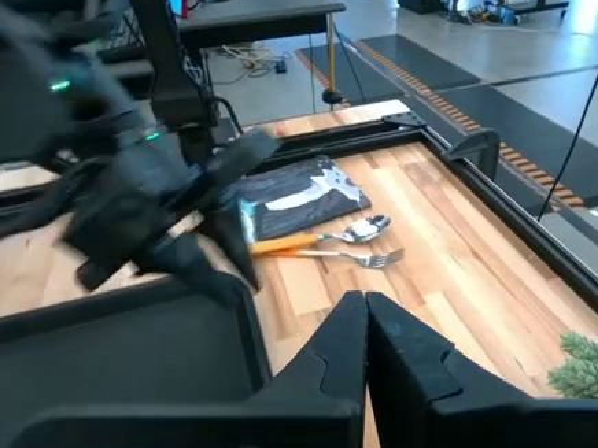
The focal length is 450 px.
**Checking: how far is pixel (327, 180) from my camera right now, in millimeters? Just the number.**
678

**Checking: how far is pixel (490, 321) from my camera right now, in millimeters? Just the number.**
443

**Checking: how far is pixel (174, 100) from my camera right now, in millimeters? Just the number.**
612

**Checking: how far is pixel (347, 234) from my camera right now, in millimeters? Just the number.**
570

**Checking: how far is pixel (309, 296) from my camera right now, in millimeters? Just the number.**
497

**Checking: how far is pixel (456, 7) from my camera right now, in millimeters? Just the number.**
4547

